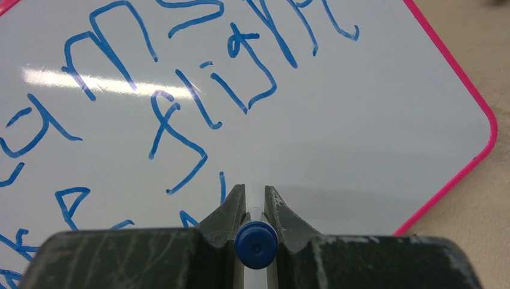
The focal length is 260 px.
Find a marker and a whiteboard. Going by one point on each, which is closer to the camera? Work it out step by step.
Marker: pixel (255, 242), depth ≈ 7.8 cm
Whiteboard: pixel (174, 100), depth ≈ 17.6 cm
Depths: 7.8 < 17.6
Closer to the camera: marker
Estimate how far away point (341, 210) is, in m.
0.19
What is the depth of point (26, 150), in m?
0.17
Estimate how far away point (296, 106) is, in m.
0.18
